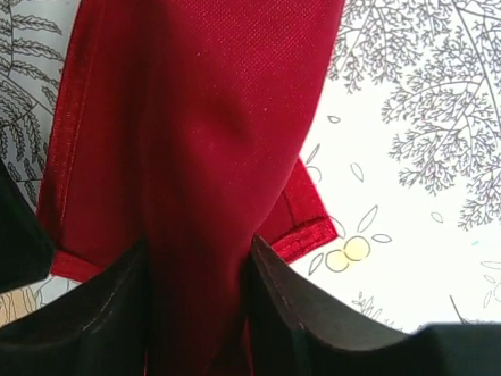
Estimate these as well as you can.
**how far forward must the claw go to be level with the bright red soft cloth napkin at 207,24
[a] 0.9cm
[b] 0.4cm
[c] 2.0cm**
[c] 2.0cm

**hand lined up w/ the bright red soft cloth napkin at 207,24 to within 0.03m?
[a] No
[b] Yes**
[a] No

